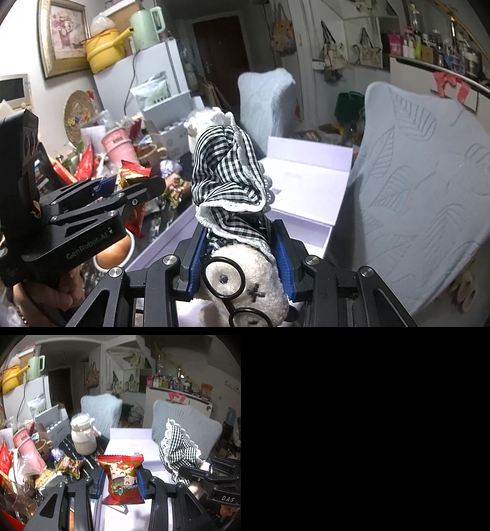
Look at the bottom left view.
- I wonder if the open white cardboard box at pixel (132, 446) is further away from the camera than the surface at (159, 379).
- no
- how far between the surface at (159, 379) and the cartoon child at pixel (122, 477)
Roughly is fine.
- Straight line: 1712 millimetres.
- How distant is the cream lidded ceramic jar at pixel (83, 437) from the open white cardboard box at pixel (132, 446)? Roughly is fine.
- About 194 millimetres apart.
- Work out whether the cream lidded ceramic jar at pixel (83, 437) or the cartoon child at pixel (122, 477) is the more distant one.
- It would be the cream lidded ceramic jar.
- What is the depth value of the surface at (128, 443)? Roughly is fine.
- 421 millimetres.
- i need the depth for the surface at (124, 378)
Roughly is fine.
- Somewhere near 1902 millimetres.
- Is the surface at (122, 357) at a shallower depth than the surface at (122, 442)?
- no
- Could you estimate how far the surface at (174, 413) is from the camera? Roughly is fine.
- Looks like 451 millimetres.
